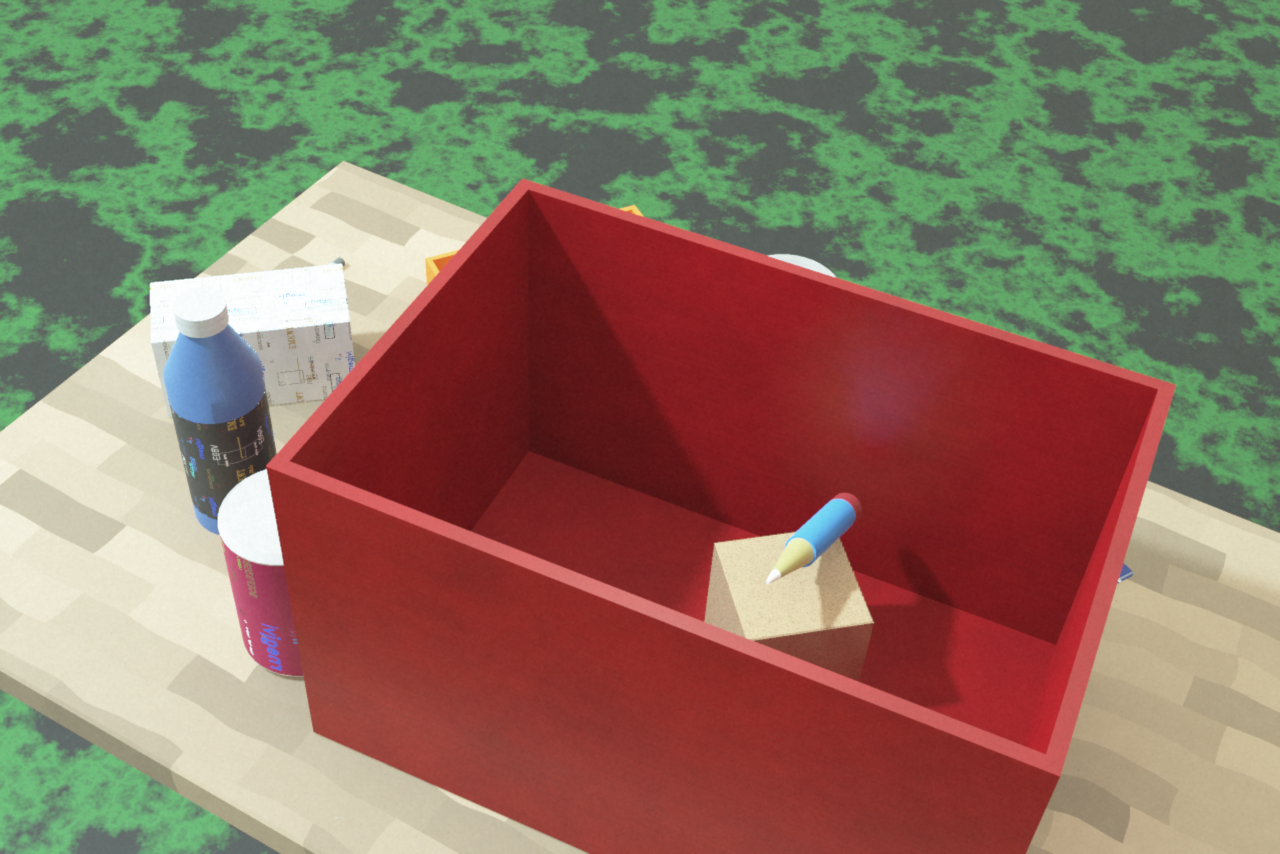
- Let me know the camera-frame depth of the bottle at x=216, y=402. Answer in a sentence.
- From the lens, the bottle at x=216, y=402 is about 889 mm away.
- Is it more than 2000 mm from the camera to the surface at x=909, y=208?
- yes
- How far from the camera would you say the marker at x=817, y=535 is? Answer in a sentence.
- As far as I can tell, the marker at x=817, y=535 is 846 mm from the camera.
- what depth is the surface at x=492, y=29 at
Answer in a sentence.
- Seen from the camera, the surface at x=492, y=29 lies at a depth of 2717 mm.
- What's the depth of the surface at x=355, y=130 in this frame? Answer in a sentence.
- The surface at x=355, y=130 has a depth from the camera of 2474 mm.
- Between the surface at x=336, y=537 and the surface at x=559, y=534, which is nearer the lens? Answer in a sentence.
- Of the surface at x=559, y=534 and the surface at x=336, y=537, the one in front from the camera's view is the surface at x=336, y=537.
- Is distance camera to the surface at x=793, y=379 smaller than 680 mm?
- no
